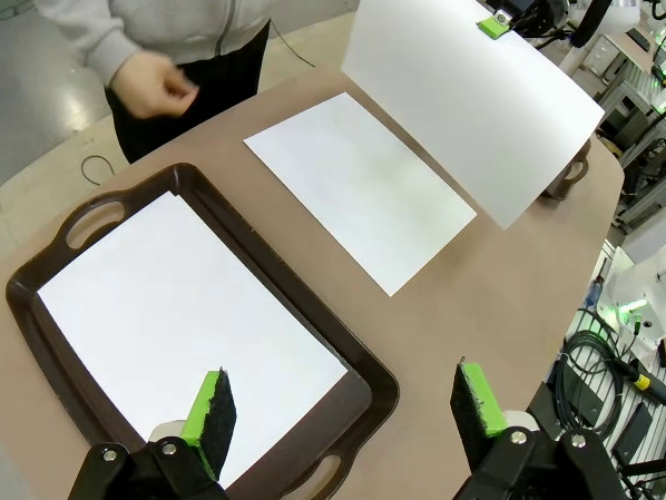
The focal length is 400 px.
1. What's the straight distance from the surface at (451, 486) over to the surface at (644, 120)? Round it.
roughly 100in
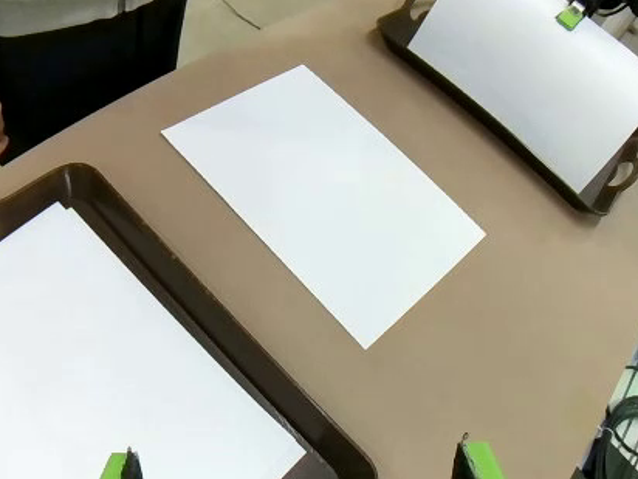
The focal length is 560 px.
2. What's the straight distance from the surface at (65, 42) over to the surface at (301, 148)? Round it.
roughly 12in
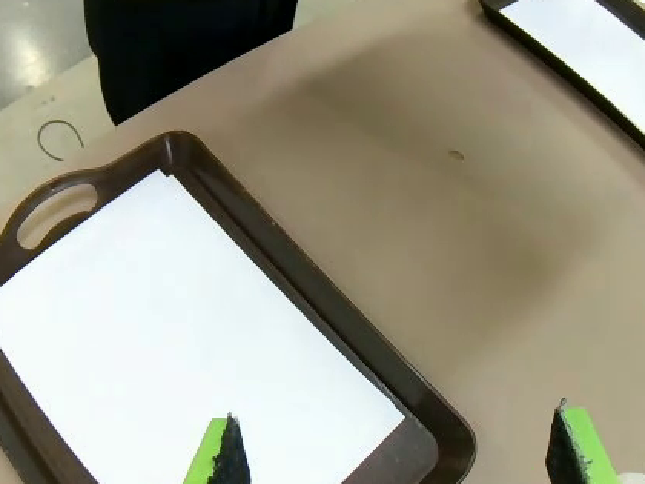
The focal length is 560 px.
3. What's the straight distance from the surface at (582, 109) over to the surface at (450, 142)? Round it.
roughly 8in
